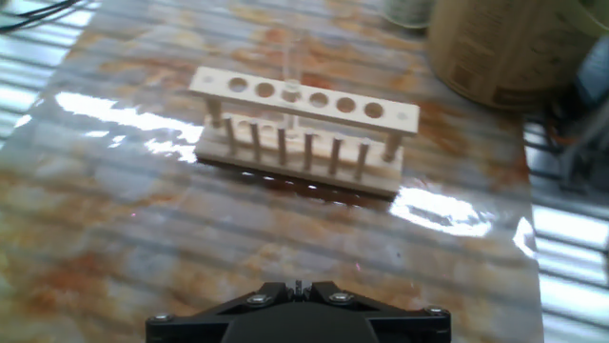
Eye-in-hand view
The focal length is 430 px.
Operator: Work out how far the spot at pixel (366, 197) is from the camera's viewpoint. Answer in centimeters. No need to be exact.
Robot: It's 48 cm away.
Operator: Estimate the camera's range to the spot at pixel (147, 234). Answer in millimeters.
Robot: 446 mm from the camera.
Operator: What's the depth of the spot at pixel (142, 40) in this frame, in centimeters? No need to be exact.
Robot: Roughly 60 cm from the viewpoint.
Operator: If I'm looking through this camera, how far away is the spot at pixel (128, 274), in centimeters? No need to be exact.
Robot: 42 cm, roughly.
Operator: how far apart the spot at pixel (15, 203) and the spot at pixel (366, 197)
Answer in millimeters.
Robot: It comes to 378 mm.
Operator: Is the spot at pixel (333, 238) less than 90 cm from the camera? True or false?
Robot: true
